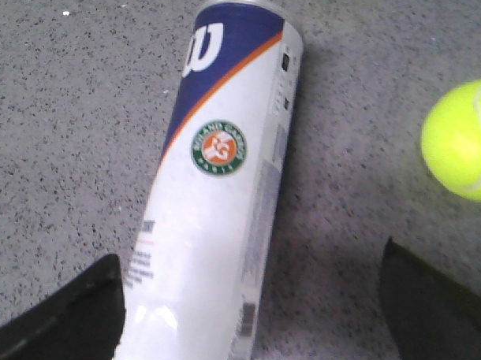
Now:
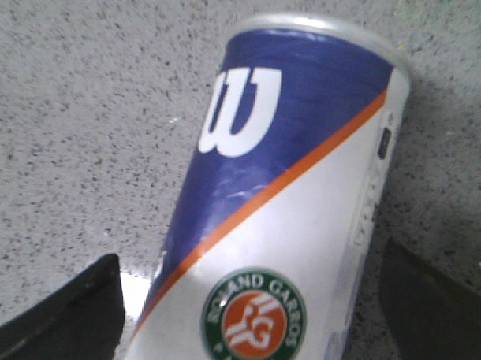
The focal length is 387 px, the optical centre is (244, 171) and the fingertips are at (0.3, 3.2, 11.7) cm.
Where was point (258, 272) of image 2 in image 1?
[218, 121]
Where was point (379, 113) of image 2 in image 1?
[279, 43]
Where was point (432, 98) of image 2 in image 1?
[330, 59]
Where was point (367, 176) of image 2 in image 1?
[276, 77]
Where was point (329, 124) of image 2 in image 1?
[251, 46]
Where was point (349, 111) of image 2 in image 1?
[261, 40]
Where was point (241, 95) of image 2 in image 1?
[203, 39]
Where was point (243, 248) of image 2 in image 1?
[209, 112]
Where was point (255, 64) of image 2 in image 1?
[208, 23]
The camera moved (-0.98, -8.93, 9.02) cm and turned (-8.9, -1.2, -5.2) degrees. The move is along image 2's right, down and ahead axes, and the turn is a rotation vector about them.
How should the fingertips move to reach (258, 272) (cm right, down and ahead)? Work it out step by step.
Match in image 1: (218, 121)
Lens distortion: small
Corrected for the turn = (218, 121) rotated by (8.9, 1.2, 5.2) degrees = (233, 56)
Disparity in y = 56 - 272 = -216 px
Pixels from centre = 56 - 171 = -115 px
Depth = (focal length × move down - pixels from centre × move ahead) / disparity = (387 × (-8.93) - (-115) × 9.02) / (-216) = (-3455.91 - (-1037.3)) / (-216) = -2418.61 / (-216) = 11.2 cm
Right of the camera = (x - centre x) × depth / focal length = (258 - 244) × 11.2 / 387 = 0.4 cm
Down from the camera = (y - centre y) × depth / focal length = (272 - 171) × 11.2 / 387 = 2.9 cm
From the fingertips = (right, down, depth) - fingertips = (0.4, 2.9, 11.2) - (0.3, 3.2, 11.7) = (0.1, -0.3, -0.5) cm
Is that point where the fingertips would close? yes
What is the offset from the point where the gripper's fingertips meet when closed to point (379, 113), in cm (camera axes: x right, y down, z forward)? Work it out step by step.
Match in image 1: (279, 43)
Lens distortion: small
Corrected for the turn = (279, 43) rotated by (8.9, 1.2, 5.2) degrees = (305, -24)
Disparity in y = -24 - 113 = -137 px
Pixels from centre = -24 - 171 = -195 px
Depth = (focal length × move down - pixels from centre × move ahead) / disparity = (387 × (-8.93) - (-195) × 9.02) / (-137) = (-3455.91 - (-1758.9)) / (-137) = -1697.01 / (-137) = 12.4 cm
Right of the camera = (x - centre x) × depth / focal length = (379 - 244) × 12.4 / 387 = 4.3 cm
Down from the camera = (y - centre y) × depth / focal length = (113 - 171) × 12.4 / 387 = -1.9 cm
From the fingertips = (right, down, depth) - fingertips = (4.3, -1.9, 12.4) - (0.3, 3.2, 11.7) = (4.0, -5.1, 0.7) cm
Is that point where the fingertips would close? no
